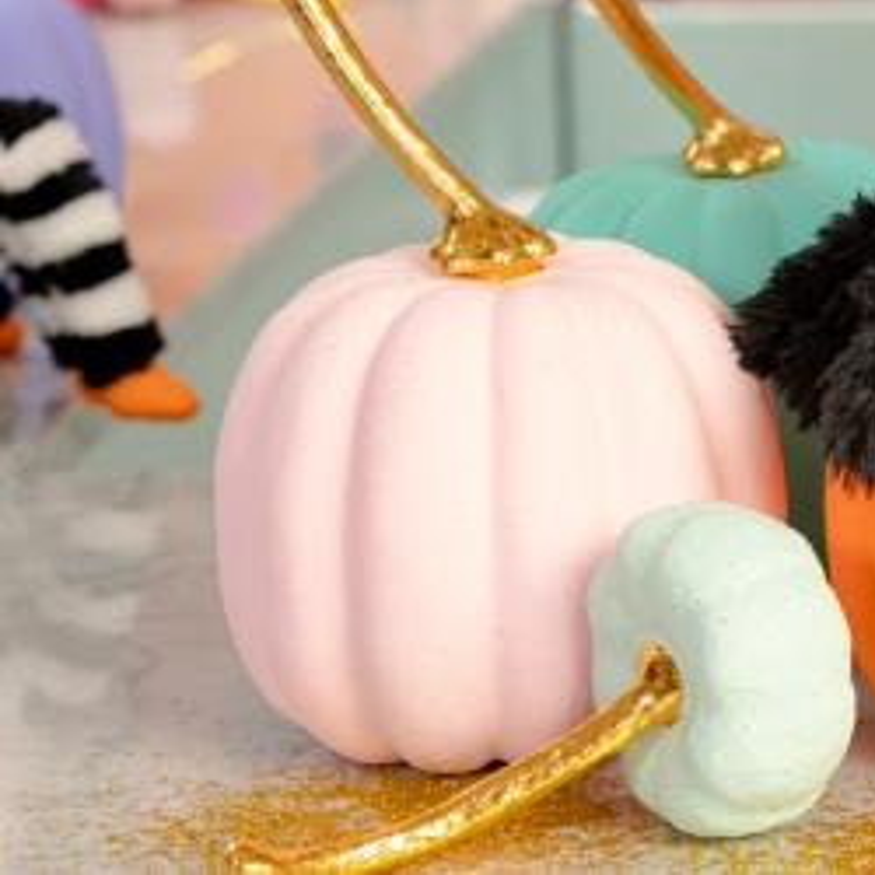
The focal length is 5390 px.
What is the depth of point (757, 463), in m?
1.346
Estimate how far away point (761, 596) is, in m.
1.260
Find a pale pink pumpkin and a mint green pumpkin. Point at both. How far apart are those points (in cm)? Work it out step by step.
Pale pink pumpkin: at (463, 491), depth ≈ 130.2 cm
Mint green pumpkin: at (719, 208), depth ≈ 146.6 cm
Offset in the image plane ≈ 8.4 cm
Depth offset = 146.6 - 130.2 = 16.4 cm
Total distance = √(offset in the image plane² + depth offset²) = √(8.4² + 16.4²) = 18.4 cm
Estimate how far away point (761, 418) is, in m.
1.348
